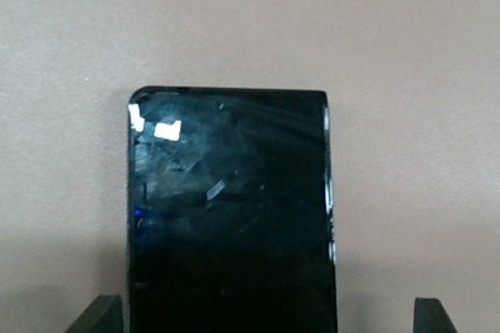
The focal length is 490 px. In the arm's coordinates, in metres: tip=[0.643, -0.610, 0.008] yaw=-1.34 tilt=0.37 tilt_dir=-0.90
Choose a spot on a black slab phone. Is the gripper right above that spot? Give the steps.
Black slab phone: at (232, 231)
Going straight down, the gripper lands at: (270, 308)
Error right in the image ≈ -0.015 m
Error up in the image ≈ 0.028 m
Image right, in the arm's axes = (cos(yaw), sin(yaw)) = (cos(-1.34), sin(-1.34)) = (0.229, -0.973)
Image up, in the arm's axes = (-sin(yaw), cos(yaw)) = (0.973, 0.229)
Move = error right × image right + error up × image up = -0.015 × (0.229, -0.973) + 0.028 × (0.973, 0.229) = (0.024, 0.021) m
Target = tip + move = (0.643, -0.610) + (0.024, 0.021) = (0.667, -0.589) m
Distance to move = √(0.024² + 0.021²) = 0.032 m
Lined up (within 0.02 m)? 0.032 ≥ 0.02, so no
